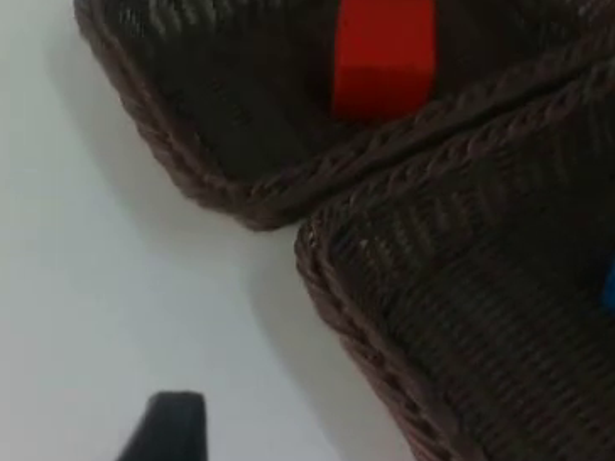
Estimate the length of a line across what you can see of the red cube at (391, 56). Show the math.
Real size ≈ 5.1 cm
Edges: (334, 55), (434, 58)
Size in pixels = √((434 - 334)² + (58 - 55)²) = 100 px
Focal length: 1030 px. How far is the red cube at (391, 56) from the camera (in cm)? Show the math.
Distance from the camera = focal length × real size / size in pixels = 1030 × 5.1 / 100 = 52.5 cm
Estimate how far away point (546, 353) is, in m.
0.492
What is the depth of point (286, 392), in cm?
50.3
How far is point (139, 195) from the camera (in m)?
0.580
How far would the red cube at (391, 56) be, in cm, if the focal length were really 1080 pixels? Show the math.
Distance from the camera = focal length × real size / size in pixels = 1080 × 5.1 / 100 = 55.1 cm
